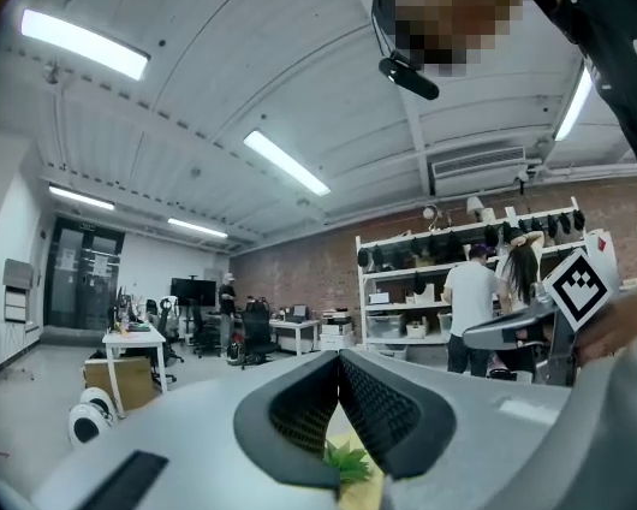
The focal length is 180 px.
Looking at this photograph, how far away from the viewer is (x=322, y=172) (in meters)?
2.541

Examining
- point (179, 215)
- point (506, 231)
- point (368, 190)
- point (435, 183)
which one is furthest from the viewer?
point (179, 215)

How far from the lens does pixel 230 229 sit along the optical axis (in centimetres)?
434.2

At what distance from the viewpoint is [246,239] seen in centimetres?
506.1

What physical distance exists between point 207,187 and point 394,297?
11.684 feet

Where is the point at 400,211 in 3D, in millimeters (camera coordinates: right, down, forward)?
(1403, -768, 2891)

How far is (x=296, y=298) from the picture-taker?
3910 mm

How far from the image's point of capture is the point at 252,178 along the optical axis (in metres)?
2.425

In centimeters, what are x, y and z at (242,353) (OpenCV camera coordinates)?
(-142.6, 177.2, 300.2)

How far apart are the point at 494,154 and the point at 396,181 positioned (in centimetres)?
147.3

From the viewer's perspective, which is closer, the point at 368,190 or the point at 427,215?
the point at 427,215

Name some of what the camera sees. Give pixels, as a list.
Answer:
- sprig (346, 462)

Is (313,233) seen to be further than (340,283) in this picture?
Yes

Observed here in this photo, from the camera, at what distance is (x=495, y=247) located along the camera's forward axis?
5.127ft

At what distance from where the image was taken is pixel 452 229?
182.3 cm

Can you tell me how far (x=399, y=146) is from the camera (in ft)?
6.381

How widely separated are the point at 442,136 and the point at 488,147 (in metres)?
0.654

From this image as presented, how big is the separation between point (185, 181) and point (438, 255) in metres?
3.843
